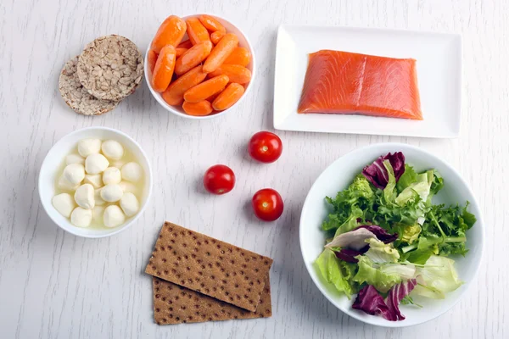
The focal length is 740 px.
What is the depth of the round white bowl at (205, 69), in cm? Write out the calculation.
Edge pixels: (144, 66), (253, 66)
Actual size: about 11.9 cm
Apparent size = 253 - 144 = 109 px
Distance from the camera = focal length * actual size / apparent size = 740 * 11.9 / 109 = 80.8 cm
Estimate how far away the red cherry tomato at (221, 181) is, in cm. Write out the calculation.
Edge pixels: (203, 179), (235, 179)
Actual size: about 3.6 cm
Apparent size = 235 - 203 = 32 px
Distance from the camera = focal length * actual size / apparent size = 740 * 3.6 / 32 = 83.2 cm
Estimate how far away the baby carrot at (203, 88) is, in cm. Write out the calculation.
Edge pixels: (184, 100), (228, 78)
Actual size: about 5.2 cm
Apparent size = sqrt((228 - 184)^2 + (100 - 78)^2) = 49 px
Distance from the camera = focal length * actual size / apparent size = 740 * 5.2 / 49 = 78.5 cm
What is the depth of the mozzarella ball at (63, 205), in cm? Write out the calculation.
Edge pixels: (66, 193), (66, 217)
Actual size: about 2.6 cm
Apparent size = 217 - 193 = 24 px
Distance from the camera = focal length * actual size / apparent size = 740 * 2.6 / 24 = 80.2 cm
